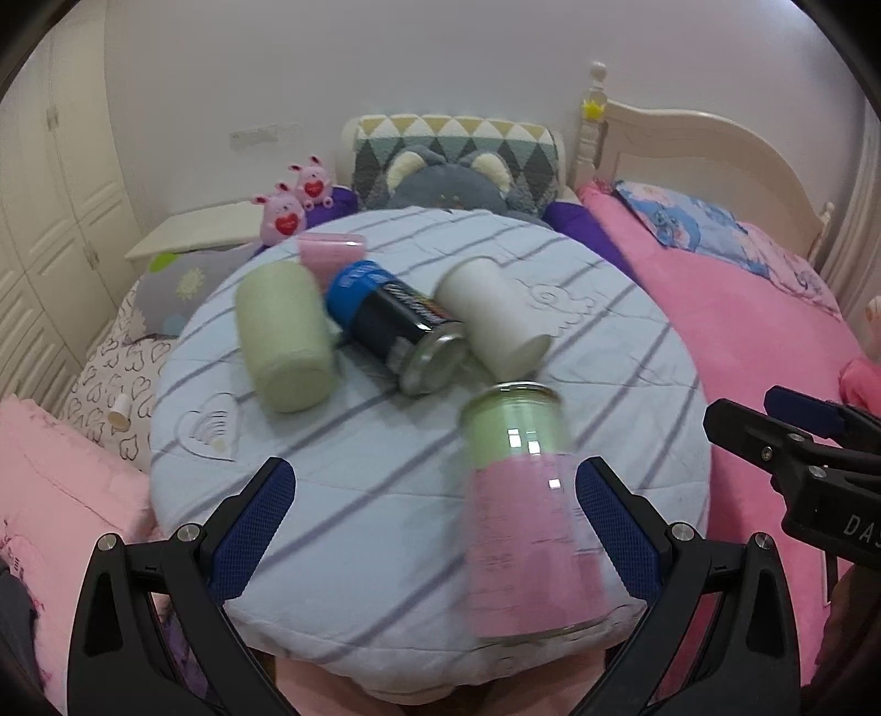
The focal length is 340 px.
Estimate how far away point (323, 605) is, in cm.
14.8
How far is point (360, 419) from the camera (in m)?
0.24
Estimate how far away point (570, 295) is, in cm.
34.9
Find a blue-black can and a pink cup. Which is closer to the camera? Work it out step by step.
Blue-black can: at (399, 324), depth ≈ 22.8 cm
Pink cup: at (325, 254), depth ≈ 30.1 cm
Depths: 22.8 < 30.1
Closer: blue-black can
